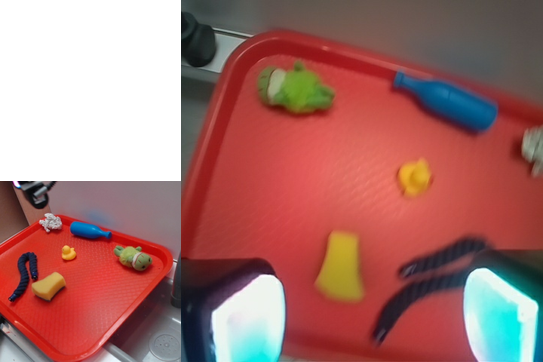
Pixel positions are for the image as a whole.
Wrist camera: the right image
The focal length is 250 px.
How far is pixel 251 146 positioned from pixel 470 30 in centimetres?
23.5

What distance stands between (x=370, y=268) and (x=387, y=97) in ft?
0.594

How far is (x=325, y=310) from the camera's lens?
0.239 meters

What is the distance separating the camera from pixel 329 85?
0.268m

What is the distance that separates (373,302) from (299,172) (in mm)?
151

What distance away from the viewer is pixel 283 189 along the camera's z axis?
9.84 inches

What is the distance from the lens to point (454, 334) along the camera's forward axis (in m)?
0.246

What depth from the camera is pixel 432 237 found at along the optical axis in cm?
25.7

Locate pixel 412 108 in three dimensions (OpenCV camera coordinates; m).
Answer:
(0.055, -0.080, 0.272)

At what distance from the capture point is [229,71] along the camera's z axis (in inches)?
9.76

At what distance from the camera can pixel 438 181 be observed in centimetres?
26.5

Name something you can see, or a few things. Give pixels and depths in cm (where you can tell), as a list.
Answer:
- blue bottle (447, 101): 25.2 cm
- yellow sponge (340, 264): 21.9 cm
- green animal (294, 88): 23.4 cm
- dark blue rope (427, 284)
- rubber duck (414, 176): 24.4 cm

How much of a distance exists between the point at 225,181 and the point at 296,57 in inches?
5.94

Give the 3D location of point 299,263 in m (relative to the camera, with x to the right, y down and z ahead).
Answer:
(-0.061, 0.081, 0.242)

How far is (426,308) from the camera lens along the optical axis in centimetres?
24.7
